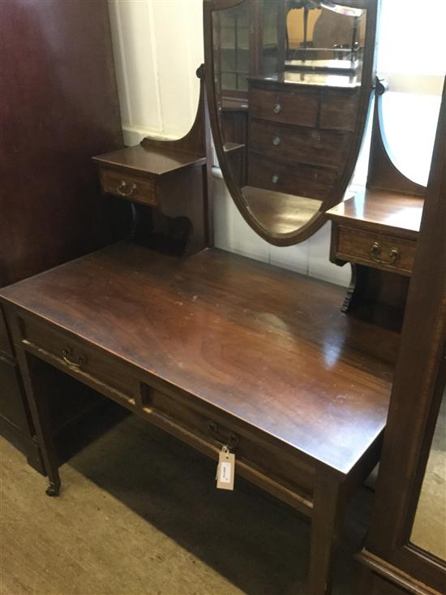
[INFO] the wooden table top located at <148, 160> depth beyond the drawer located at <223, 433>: 0.5 m
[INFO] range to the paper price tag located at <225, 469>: 1.7 m
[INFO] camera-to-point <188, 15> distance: 2.1 m
